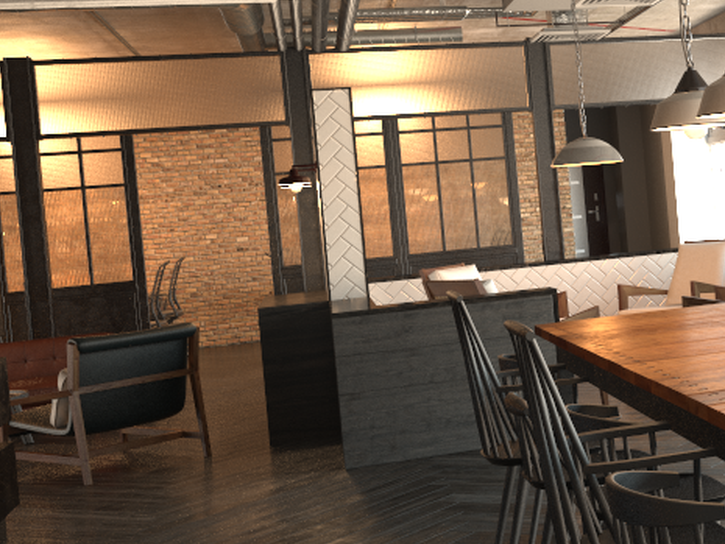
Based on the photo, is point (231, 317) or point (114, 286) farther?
point (231, 317)

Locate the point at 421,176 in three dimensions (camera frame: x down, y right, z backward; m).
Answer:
(-0.87, 0.53, -12.50)

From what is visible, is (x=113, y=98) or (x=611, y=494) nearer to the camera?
(x=611, y=494)

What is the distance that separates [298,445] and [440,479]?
1811 millimetres

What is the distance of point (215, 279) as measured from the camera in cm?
1619

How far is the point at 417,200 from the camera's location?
12504mm

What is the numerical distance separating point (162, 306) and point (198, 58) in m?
5.36

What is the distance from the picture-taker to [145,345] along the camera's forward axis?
8.24m

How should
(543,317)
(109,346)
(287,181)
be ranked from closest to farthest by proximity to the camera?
(543,317) < (109,346) < (287,181)

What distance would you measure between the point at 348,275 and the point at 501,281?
259 centimetres

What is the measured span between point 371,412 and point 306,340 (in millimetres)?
1257

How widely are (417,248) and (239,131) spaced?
14.1 ft

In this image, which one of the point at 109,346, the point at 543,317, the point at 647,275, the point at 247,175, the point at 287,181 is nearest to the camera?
the point at 543,317

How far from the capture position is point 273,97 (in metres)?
11.4

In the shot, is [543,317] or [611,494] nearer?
[611,494]

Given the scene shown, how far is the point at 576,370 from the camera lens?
5.01 metres

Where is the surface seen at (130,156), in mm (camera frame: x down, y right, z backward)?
(-1002, -1868, -12390)

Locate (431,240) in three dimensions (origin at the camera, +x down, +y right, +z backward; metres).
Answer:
(-0.28, 0.62, -12.52)

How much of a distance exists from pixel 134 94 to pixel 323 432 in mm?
4038

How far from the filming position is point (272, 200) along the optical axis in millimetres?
12445

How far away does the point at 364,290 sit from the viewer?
8429 millimetres

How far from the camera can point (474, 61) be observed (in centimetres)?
1143

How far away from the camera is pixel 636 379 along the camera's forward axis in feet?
12.4
